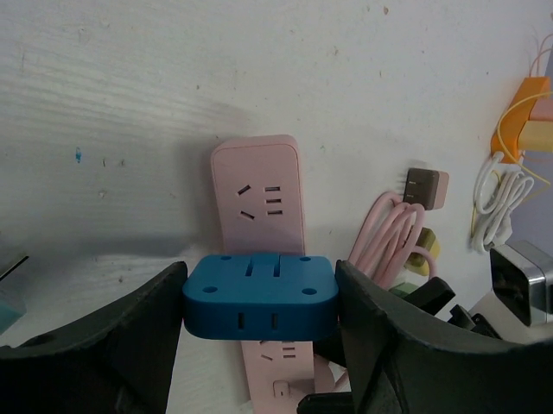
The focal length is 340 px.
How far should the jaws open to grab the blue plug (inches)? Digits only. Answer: 2.2
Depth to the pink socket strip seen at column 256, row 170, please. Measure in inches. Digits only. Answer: 6.4
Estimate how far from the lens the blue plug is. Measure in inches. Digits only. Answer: 5.0
